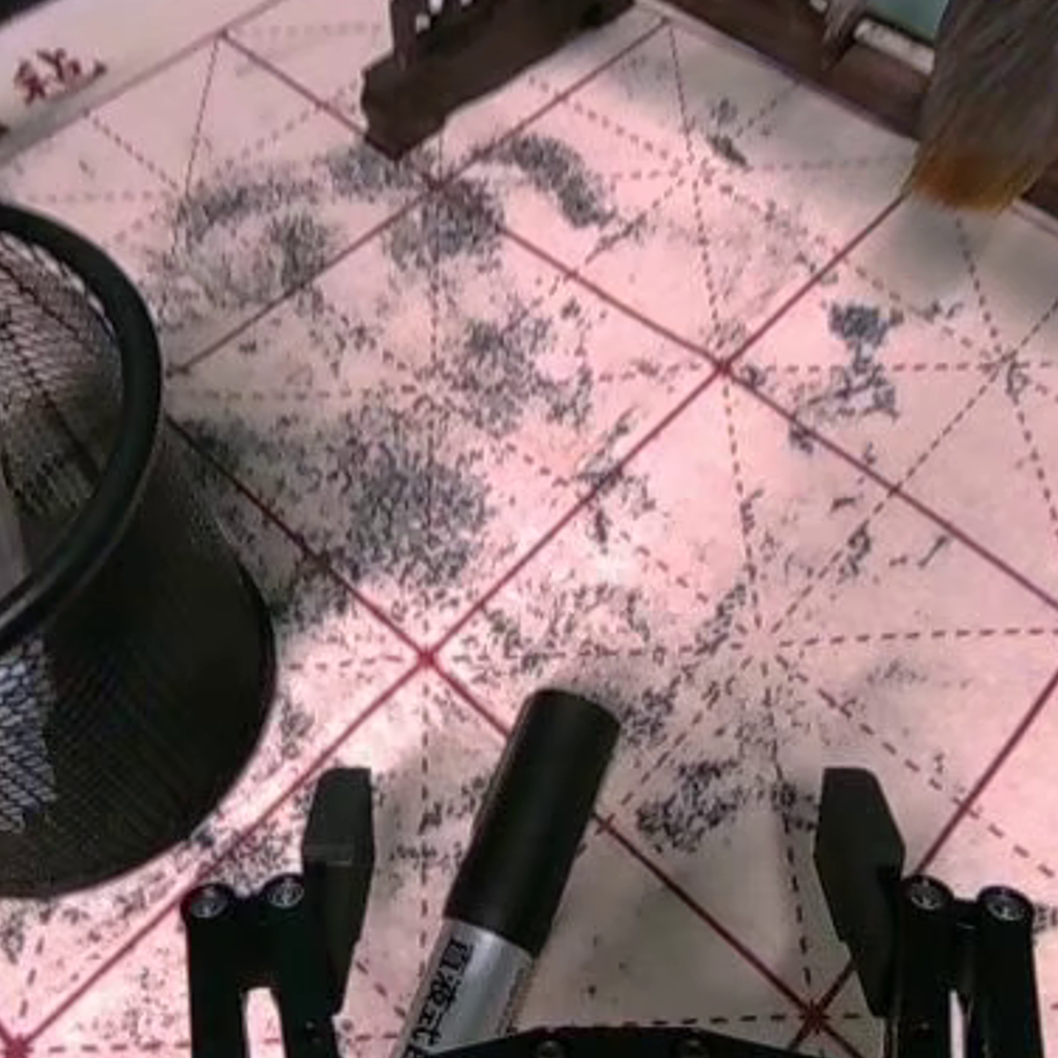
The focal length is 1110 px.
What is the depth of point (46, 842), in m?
0.19
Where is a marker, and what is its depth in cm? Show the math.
Pixel: (536, 811)
Endpoints: (459, 867), (559, 903)
Span in pixels = √((559 − 459)² + (903 − 867)²) = 106 px
True span ≈ 1.9 cm
Distance from the camera = focal length × true span / span in pixels = 1110 × 1.9 / 106 = 19.9 cm
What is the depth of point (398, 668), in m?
0.23
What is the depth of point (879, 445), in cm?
25.7
